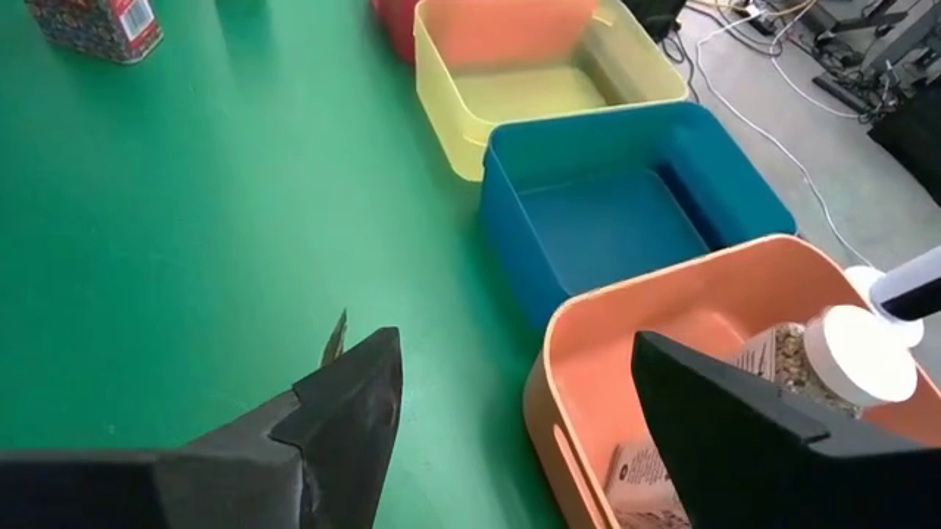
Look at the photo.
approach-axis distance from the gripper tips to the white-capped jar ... 8.5 cm
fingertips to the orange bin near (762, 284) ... 26.5 cm
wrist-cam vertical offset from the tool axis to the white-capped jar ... down by 5.5 cm
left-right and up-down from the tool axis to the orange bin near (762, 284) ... right by 17.4 cm; down by 6.3 cm
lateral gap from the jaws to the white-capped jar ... right by 14.8 cm
